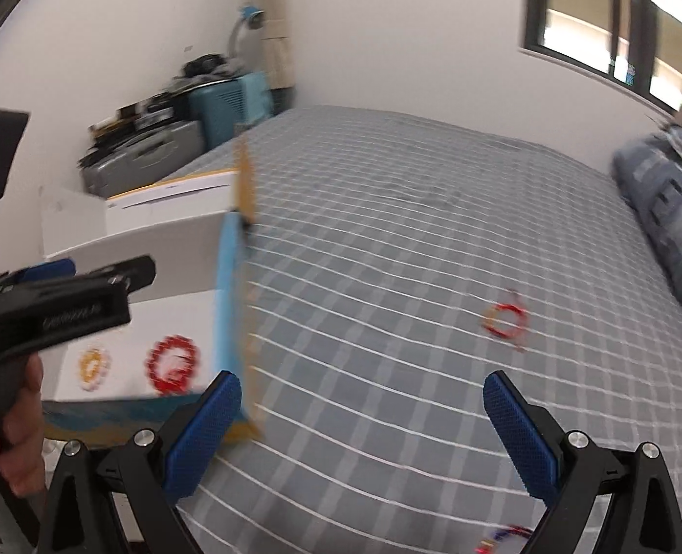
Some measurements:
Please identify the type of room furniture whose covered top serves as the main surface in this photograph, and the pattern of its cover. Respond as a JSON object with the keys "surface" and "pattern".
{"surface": "bed", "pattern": "checked"}
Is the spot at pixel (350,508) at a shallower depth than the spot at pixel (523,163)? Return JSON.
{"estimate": true}
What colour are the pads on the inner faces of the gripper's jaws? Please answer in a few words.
Dark blue.
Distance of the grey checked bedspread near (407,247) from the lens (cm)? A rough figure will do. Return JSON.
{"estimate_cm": 50}
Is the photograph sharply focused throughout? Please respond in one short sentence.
No, the image is somewhat blurred.
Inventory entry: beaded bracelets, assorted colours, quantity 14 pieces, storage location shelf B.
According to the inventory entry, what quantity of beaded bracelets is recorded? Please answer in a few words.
14 pieces.
